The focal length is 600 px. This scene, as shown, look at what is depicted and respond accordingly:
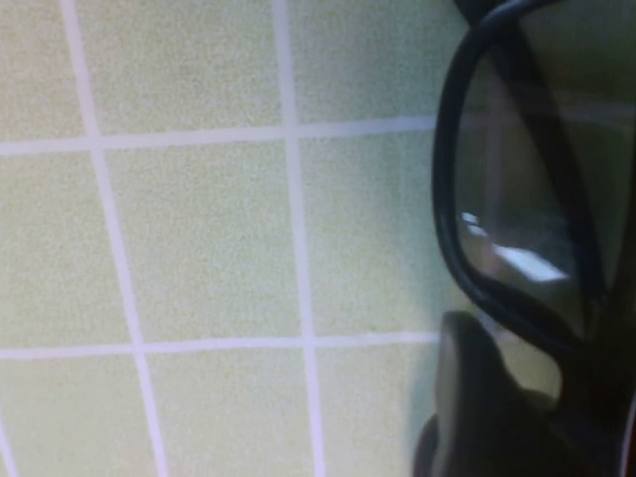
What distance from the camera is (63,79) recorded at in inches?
4.95

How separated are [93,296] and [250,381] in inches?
1.68

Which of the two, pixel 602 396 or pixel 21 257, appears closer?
pixel 602 396

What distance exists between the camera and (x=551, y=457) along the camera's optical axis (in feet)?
0.22

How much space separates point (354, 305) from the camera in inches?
5.58

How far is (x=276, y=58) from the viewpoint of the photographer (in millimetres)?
123

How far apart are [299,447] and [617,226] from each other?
0.304 ft

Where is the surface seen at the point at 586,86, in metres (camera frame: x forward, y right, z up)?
(0.121, 0.054, 0.033)

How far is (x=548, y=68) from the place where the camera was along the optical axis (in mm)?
120

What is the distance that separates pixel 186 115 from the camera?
0.13 metres

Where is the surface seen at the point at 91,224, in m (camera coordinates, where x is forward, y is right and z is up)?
(0.137, -0.050, 0.006)

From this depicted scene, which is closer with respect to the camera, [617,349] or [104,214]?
[617,349]

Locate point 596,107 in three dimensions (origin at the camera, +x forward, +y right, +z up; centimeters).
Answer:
(12.2, 5.6, 2.9)

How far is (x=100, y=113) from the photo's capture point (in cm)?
12.8

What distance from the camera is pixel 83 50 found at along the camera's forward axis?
0.405 feet

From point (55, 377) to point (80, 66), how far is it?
76mm

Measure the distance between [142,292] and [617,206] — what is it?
0.353 feet

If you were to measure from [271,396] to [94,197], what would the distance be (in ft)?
0.21

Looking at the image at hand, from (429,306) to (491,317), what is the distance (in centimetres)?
1.4

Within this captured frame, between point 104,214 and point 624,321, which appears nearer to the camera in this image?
point 624,321

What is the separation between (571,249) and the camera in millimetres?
131
